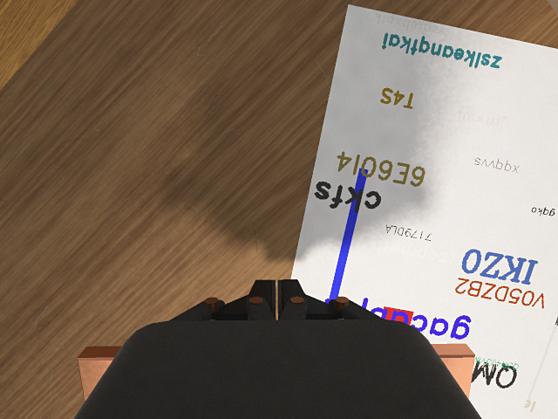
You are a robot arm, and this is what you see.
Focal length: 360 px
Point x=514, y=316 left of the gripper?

no

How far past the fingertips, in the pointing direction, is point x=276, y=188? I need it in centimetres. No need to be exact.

3 cm

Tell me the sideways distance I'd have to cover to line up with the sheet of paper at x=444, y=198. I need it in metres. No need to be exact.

right by 0.08 m

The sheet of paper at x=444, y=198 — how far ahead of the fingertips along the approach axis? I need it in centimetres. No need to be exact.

3 cm

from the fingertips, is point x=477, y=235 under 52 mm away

no

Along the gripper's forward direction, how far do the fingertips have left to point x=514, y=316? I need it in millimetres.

23 mm

